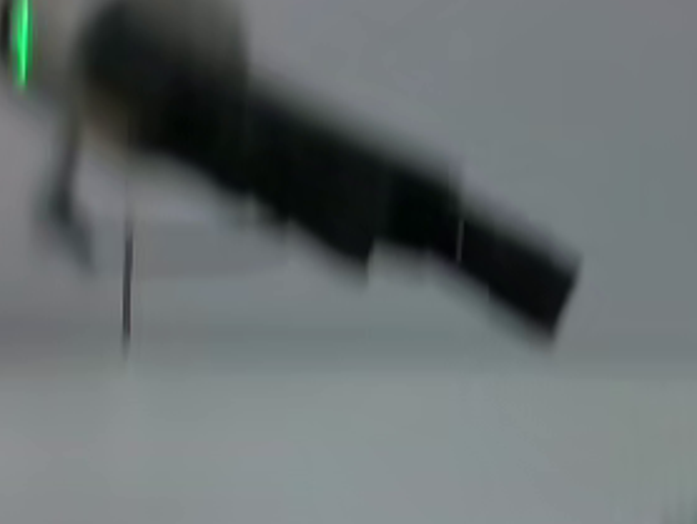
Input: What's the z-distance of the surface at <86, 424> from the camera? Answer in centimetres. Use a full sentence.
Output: The surface at <86, 424> sits 79.0 centimeters from the camera.
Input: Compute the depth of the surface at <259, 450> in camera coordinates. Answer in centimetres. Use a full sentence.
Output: The surface at <259, 450> appears at a camera distance of 78.0 centimeters.
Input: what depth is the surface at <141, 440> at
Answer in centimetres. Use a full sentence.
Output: The distance from the camera to the surface at <141, 440> is 78.0 centimeters.
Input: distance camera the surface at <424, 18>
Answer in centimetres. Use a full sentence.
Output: Relative to the camera, the surface at <424, 18> sits at a depth of 86.0 centimeters.
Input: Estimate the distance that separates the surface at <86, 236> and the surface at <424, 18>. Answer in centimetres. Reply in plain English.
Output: Straight-line distance, the surface at <86, 236> to the surface at <424, 18>: 22.5 centimeters.
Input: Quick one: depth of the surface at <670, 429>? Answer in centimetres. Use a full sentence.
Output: The distance from the camera to the surface at <670, 429> is 85.0 centimeters.
